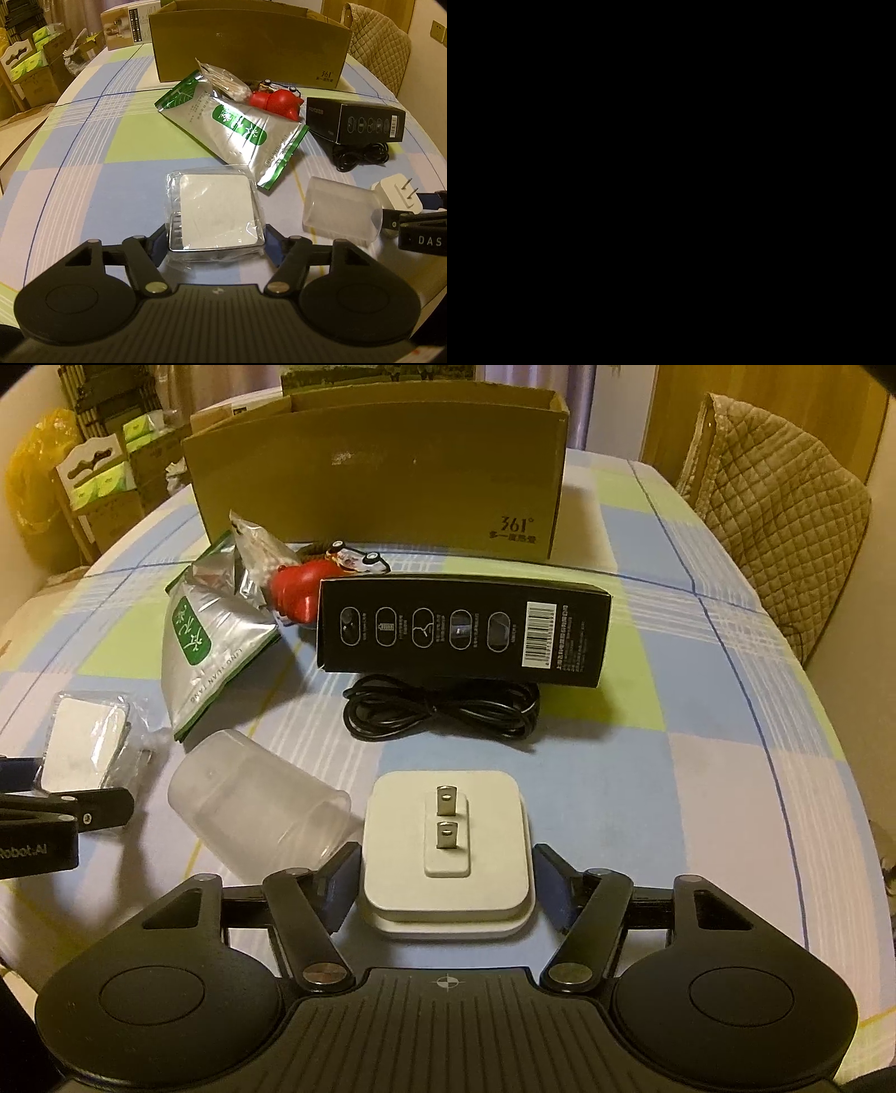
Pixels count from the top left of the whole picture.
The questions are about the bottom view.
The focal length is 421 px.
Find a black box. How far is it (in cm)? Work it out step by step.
Position in the image: (465, 632)
Edges: (460, 677), (466, 575)
Size in pixels = sqrt((466 - 460)^2 + (677 - 575)^2) = 102 px
Real size ≈ 4.3 cm
Distance = focal length * real size / size in pixels = 421 * 4.3 / 102 = 17.7 cm
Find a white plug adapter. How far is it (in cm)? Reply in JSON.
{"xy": [445, 858], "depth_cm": 12.0}
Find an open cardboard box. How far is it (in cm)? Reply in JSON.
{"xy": [382, 472], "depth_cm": 26.3}
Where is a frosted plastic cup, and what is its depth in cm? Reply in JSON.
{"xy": [258, 808], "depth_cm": 15.4}
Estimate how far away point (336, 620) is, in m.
0.171
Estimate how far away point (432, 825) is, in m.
0.126
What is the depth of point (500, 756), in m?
0.196
